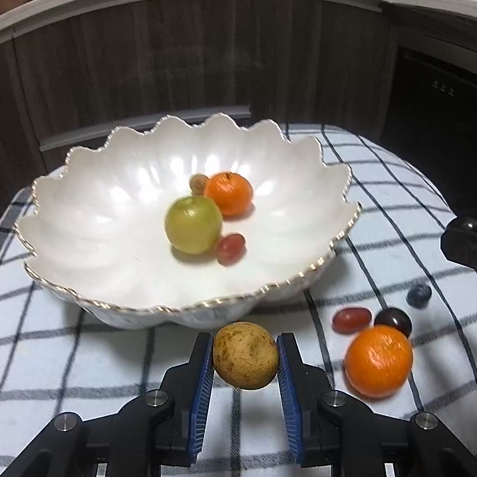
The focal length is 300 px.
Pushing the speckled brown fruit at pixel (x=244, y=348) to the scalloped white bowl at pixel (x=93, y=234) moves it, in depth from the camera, farther
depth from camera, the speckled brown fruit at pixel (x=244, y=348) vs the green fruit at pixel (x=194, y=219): closer
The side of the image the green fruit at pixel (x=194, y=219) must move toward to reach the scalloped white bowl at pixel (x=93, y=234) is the left.
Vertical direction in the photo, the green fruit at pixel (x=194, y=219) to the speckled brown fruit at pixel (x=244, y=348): down.
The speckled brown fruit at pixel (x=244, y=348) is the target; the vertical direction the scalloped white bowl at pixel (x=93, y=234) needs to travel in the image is down.
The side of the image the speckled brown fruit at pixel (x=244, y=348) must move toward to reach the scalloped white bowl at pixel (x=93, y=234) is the left.
